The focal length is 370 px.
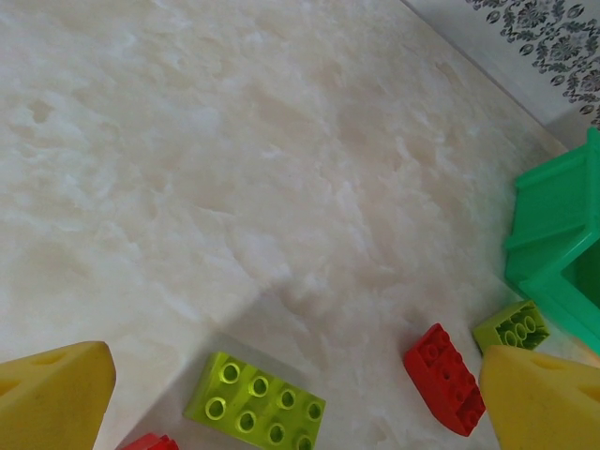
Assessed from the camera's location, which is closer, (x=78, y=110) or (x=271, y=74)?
(x=78, y=110)

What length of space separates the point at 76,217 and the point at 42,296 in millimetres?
42

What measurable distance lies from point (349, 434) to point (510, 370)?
0.518 ft

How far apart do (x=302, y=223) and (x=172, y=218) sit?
86 mm

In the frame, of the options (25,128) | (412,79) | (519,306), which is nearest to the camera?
(25,128)

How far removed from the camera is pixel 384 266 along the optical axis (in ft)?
0.892

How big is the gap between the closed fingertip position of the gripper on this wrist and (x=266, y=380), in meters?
0.095

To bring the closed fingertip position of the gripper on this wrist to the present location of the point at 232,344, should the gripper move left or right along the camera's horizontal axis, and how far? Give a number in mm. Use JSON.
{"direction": "left", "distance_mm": 34}

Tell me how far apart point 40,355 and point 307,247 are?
17.7 centimetres

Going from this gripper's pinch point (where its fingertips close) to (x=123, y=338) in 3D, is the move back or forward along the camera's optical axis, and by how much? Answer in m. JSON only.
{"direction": "forward", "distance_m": 0.083}

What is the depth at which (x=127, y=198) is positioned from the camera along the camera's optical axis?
201 millimetres

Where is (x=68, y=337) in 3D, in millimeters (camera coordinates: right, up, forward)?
(-103, -50, 166)

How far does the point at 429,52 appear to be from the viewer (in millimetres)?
420

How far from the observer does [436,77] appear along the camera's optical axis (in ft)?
1.334

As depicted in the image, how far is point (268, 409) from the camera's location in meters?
0.177

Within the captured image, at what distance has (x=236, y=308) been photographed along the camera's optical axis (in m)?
0.208

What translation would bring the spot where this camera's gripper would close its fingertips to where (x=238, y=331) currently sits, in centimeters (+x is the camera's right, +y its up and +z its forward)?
(-3.1, -2.3, 11.1)

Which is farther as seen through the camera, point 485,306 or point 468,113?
point 468,113

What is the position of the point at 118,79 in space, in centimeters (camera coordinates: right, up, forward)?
(-10.7, 9.1, 22.4)

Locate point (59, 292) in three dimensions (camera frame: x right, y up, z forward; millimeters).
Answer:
(-110, -30, 171)

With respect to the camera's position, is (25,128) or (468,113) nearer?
(25,128)

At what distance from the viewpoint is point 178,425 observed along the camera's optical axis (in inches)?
6.86

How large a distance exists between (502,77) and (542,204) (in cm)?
22.5

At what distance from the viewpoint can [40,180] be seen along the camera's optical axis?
0.184 meters

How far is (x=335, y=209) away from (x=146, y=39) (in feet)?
0.565

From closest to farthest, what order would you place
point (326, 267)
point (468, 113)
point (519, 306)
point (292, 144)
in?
point (326, 267) < point (292, 144) < point (519, 306) < point (468, 113)

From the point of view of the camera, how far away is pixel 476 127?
40.8 centimetres
